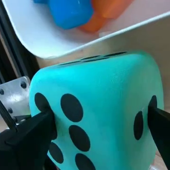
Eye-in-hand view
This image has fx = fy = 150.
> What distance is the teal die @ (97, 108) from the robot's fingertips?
~3.4 cm
